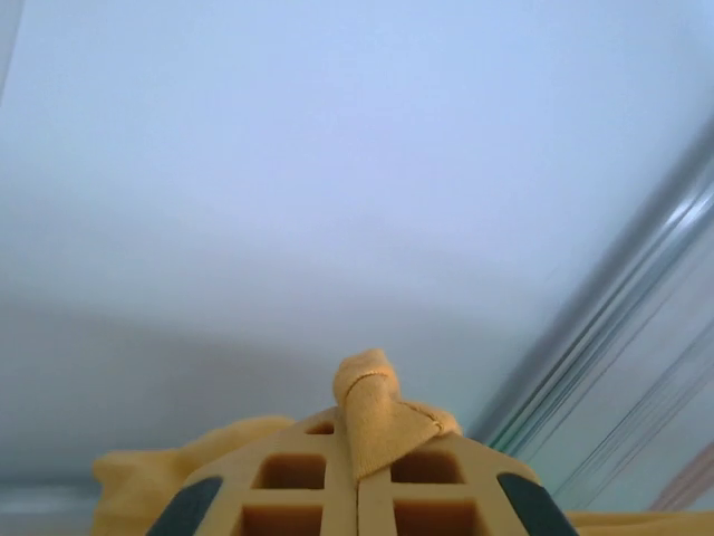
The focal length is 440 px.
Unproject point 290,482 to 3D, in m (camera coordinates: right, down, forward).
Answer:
(-0.010, 0.037, 0.073)

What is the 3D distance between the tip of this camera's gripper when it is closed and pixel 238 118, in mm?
450

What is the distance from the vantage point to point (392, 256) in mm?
648

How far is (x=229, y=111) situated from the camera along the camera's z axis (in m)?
0.472

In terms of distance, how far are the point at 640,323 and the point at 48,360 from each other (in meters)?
0.915

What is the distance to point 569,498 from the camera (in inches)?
30.39

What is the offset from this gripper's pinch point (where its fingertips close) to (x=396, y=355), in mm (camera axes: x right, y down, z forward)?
(76, 123, 666)

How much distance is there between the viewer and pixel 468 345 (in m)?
0.814

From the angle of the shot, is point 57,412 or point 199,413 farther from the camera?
point 199,413

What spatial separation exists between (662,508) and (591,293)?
14.42 inches

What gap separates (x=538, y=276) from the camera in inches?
30.92

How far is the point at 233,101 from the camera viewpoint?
0.468m

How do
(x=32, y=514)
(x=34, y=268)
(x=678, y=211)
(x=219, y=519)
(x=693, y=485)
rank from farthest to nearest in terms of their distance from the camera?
(x=678, y=211), (x=693, y=485), (x=32, y=514), (x=34, y=268), (x=219, y=519)

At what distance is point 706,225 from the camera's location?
71.5 centimetres

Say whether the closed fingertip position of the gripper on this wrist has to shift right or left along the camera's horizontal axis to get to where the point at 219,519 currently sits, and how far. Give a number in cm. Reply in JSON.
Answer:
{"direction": "left", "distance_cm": 1.8}

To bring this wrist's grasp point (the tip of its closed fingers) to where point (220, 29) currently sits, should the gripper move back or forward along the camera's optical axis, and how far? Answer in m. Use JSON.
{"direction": "forward", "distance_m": 0.337}

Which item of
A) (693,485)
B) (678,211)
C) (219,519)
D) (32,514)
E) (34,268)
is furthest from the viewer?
(678,211)

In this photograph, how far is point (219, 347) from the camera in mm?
621

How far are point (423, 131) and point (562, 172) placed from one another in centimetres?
26.9

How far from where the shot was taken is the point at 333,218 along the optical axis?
582 millimetres

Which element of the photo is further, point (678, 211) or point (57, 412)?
point (678, 211)

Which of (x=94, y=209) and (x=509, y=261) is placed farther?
(x=509, y=261)

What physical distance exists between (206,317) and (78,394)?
20.1 centimetres

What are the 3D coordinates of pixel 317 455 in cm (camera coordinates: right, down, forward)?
(-0.6, 3.1, 7.1)

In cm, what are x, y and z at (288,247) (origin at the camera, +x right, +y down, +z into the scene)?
(-8.5, -2.4, 58.0)

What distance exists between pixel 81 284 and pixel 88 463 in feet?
1.031

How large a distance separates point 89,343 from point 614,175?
83.3cm
